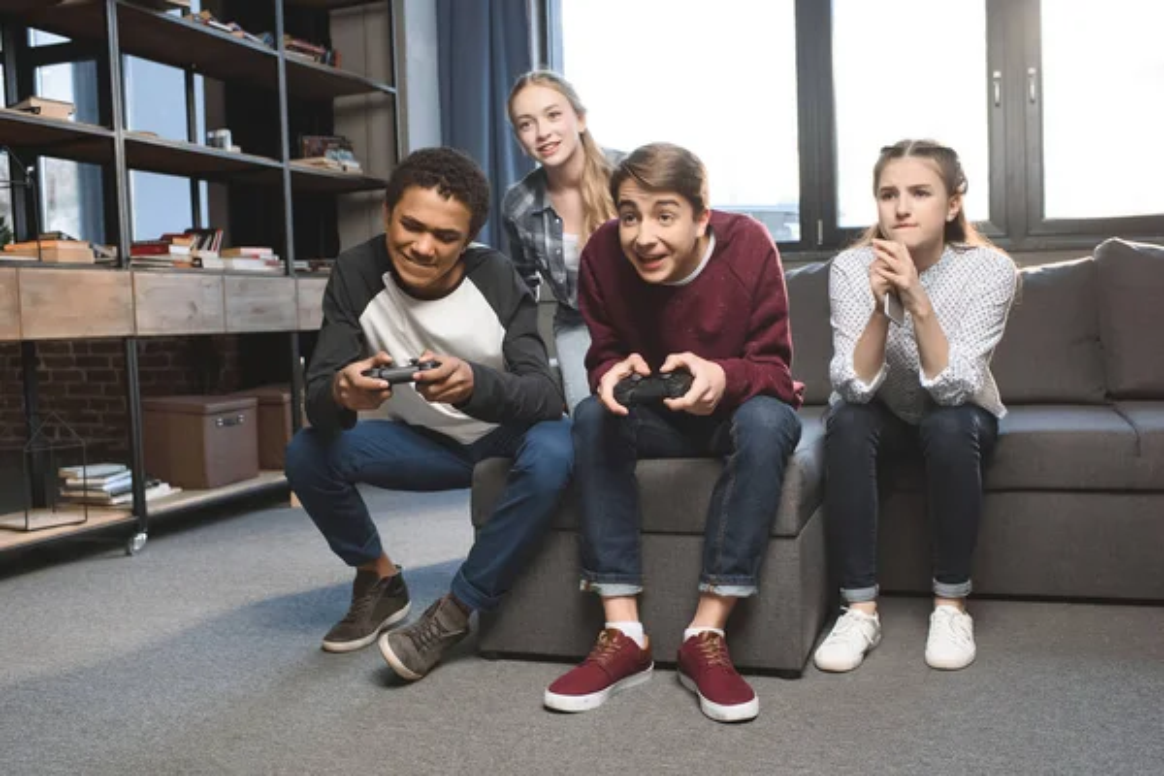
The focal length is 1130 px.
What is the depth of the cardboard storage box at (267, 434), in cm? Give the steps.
Endpoints: (261, 387), (282, 470)
Real span ≈ 27.8 cm
Span in pixels = √((282 - 261)² + (470 - 387)²) = 86 px
Depth = focal length · real span / span in pixels = 1130 · 27.8 / 86 = 365.3 cm
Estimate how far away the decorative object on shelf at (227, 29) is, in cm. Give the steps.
Endpoints: (184, 12), (272, 43)
Real span ≈ 28.2 cm
Span in pixels = √((272 - 184)² + (43 - 12)²) = 93 px
Depth = focal length · real span / span in pixels = 1130 · 28.2 / 93 = 342.6 cm
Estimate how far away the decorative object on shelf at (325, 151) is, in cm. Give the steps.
Endpoints: (297, 159), (362, 170)
Real span ≈ 23.3 cm
Span in pixels = √((362 - 297)² + (170 - 159)²) = 66 px
Depth = focal length · real span / span in pixels = 1130 · 23.3 / 66 = 398.9 cm
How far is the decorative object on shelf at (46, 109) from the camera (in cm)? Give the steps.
Endpoints: (9, 107), (74, 117)
Real span ≈ 15.9 cm
Span in pixels = √((74 - 9)² + (117 - 107)²) = 66 px
Depth = focal length · real span / span in pixels = 1130 · 15.9 / 66 = 272.2 cm
